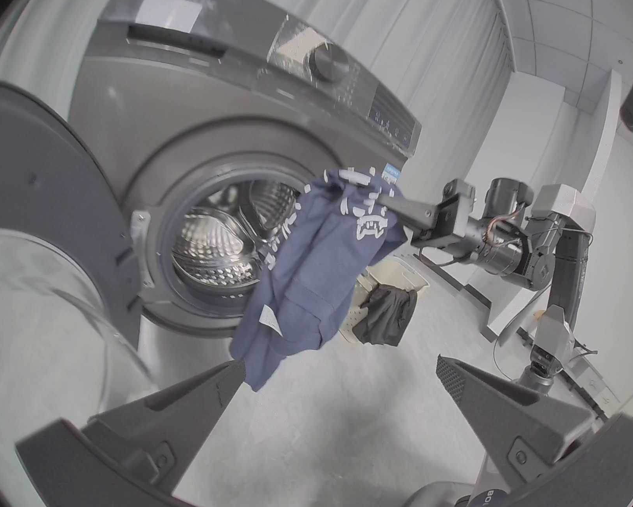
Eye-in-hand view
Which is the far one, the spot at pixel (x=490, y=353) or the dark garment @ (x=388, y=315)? The spot at pixel (x=490, y=353) is further.
